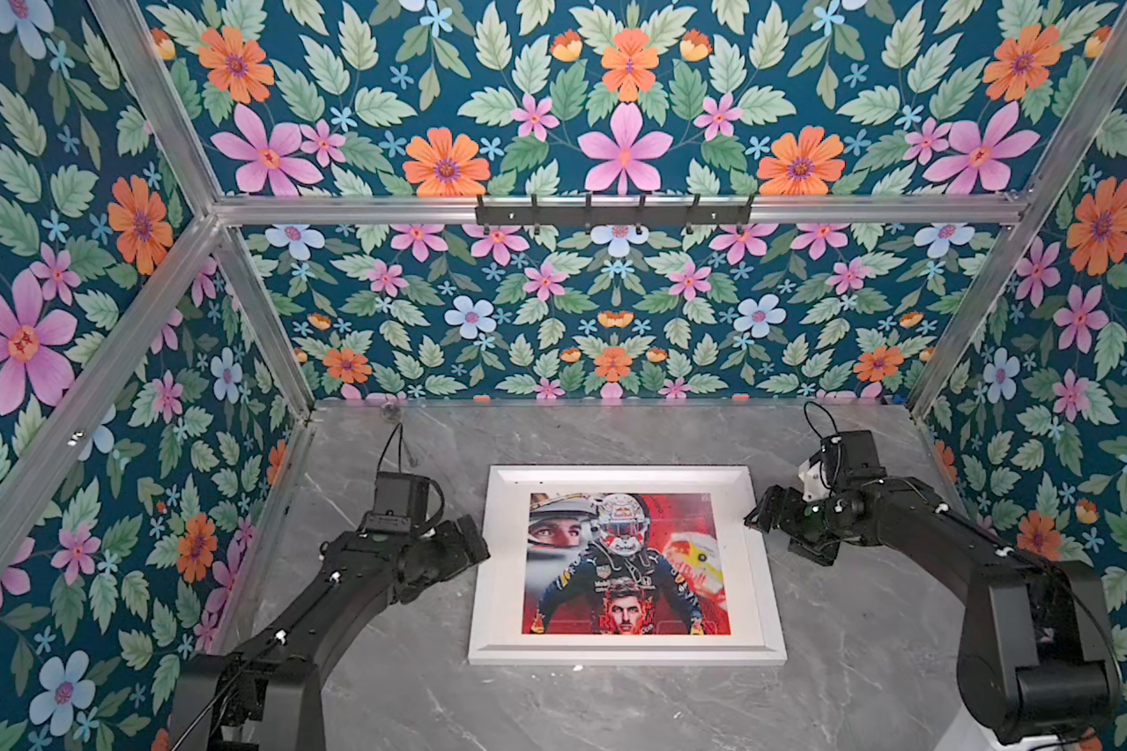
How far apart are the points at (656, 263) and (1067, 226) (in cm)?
57.2
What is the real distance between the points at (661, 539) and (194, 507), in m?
0.702
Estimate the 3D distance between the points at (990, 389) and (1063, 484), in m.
0.215
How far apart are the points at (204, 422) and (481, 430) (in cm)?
44.1
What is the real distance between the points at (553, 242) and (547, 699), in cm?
68.0
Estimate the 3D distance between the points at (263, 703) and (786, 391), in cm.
105.7
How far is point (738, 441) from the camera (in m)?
1.171
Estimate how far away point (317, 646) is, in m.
0.503
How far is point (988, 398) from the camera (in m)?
1.075
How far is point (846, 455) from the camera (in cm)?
77.7
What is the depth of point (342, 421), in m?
1.215
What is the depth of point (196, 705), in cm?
44.0
